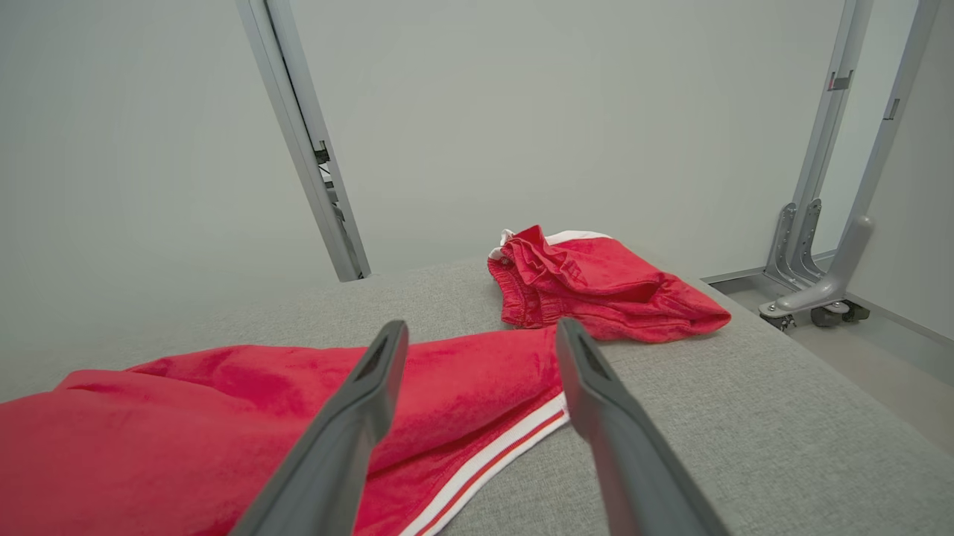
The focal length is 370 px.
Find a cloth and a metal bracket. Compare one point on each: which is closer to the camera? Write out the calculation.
Cloth: at (568, 274), depth ~ 27.1 cm
Metal bracket: at (803, 263), depth ~ 88.6 cm
Comparison: 27.1 < 88.6
Closer: cloth
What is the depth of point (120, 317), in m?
0.663
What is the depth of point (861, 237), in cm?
69.2
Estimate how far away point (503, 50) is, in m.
0.610
